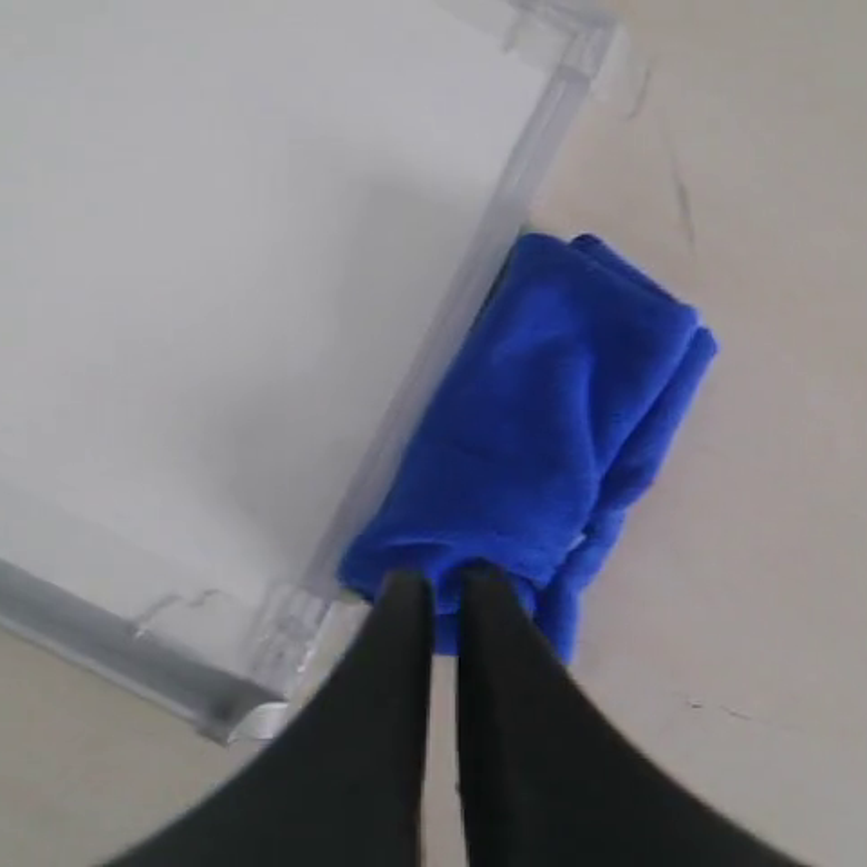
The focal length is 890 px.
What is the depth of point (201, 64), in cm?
34.4
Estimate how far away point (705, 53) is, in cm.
36.2
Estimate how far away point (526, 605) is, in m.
0.30
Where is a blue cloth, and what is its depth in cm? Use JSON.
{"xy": [559, 405], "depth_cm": 31.0}
